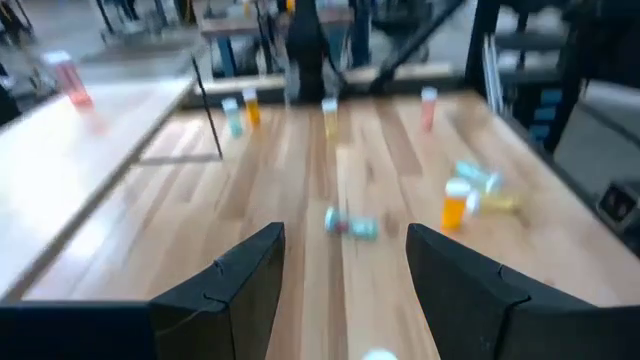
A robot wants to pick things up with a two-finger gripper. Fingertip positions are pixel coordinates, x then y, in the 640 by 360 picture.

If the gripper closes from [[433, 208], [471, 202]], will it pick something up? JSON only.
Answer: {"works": true}

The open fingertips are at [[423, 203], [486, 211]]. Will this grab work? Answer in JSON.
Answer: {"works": true}

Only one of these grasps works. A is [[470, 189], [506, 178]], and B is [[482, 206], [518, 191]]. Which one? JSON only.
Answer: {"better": "A", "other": "misses"}

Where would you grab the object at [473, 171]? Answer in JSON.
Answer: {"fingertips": [[463, 184], [491, 170]]}

